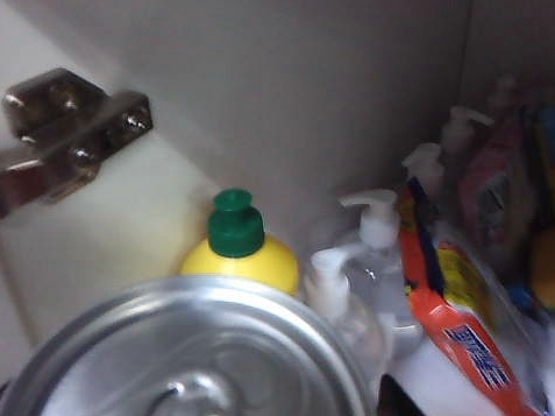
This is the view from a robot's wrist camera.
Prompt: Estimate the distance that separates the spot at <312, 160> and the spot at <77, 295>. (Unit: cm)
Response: About 20.0 cm.

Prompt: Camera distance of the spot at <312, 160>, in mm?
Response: About 379 mm.

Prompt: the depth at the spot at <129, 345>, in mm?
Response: About 97 mm.

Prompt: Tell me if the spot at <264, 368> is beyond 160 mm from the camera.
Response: No.

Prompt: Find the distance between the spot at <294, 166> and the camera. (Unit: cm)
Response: About 36.1 cm.

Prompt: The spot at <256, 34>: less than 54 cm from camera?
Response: Yes.

